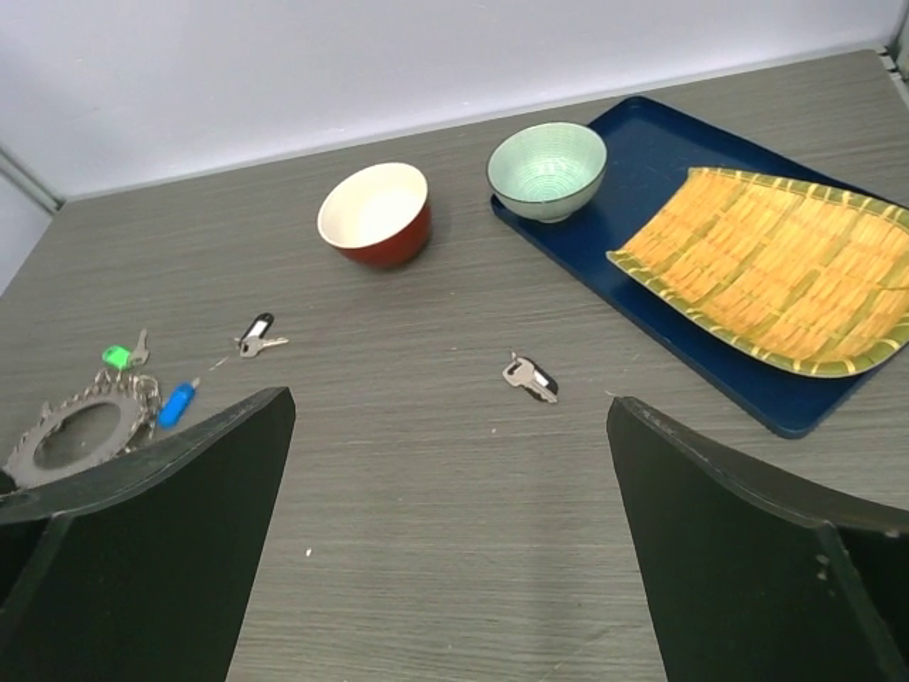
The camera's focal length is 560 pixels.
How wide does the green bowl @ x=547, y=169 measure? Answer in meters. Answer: 0.112 meters.
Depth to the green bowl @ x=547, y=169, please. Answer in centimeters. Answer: 54.4 centimeters.
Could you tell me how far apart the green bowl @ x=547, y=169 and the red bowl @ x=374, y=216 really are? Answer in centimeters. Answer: 18.1 centimeters.
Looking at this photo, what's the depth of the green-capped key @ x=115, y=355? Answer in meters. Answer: 0.619 meters.
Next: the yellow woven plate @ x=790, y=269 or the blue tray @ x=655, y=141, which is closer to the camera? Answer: The yellow woven plate.
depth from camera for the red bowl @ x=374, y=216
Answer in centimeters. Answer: 57.4 centimeters.
